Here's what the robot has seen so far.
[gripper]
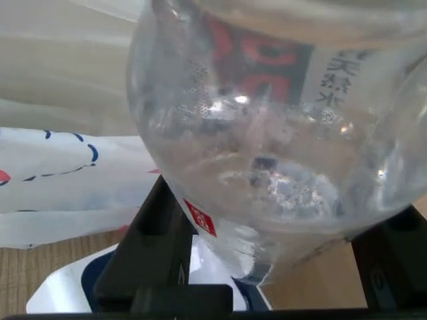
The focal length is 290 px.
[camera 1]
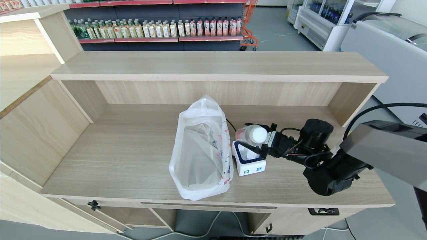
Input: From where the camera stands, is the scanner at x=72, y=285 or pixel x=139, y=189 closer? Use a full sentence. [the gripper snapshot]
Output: In the depth comparison of the scanner at x=72, y=285 and pixel x=139, y=189, the closer one is the scanner at x=72, y=285.
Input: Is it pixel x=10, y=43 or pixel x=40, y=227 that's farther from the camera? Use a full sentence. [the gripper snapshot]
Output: Looking at pixel x=10, y=43 and pixel x=40, y=227, the one further back is pixel x=10, y=43.
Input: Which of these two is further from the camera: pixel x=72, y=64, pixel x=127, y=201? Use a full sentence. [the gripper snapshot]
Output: Given pixel x=72, y=64 and pixel x=127, y=201, the farther one from the lens is pixel x=72, y=64.
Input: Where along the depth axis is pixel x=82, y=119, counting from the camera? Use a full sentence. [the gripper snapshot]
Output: The camera is separated from pixel x=82, y=119 by 0.263 m.
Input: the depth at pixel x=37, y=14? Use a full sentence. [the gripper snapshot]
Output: The range from the camera to pixel x=37, y=14 is 0.231 m.
